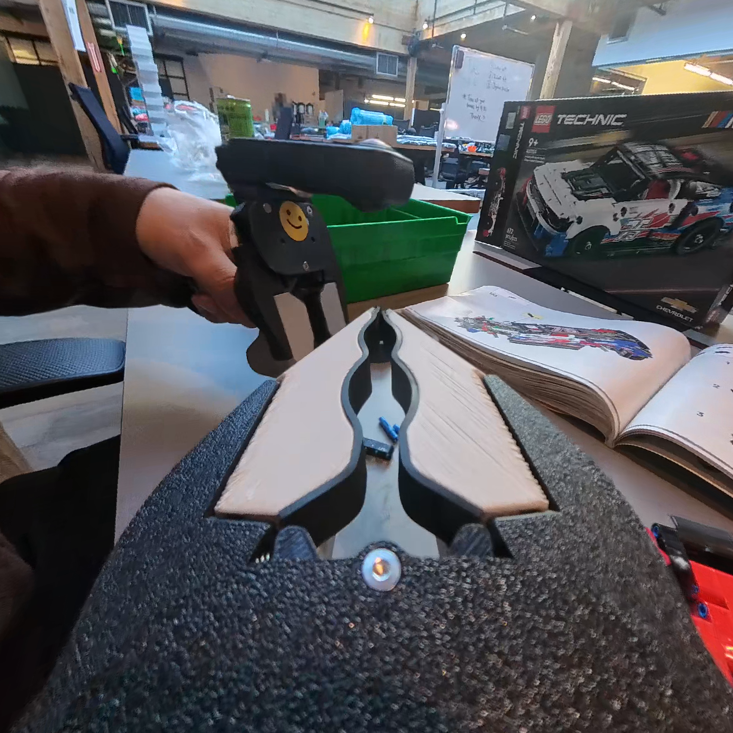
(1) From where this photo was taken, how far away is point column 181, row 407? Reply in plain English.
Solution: Close to 0.278 metres.
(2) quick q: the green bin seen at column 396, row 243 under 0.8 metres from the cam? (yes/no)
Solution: yes
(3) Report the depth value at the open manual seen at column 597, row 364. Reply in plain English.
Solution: Maybe 0.285 metres.
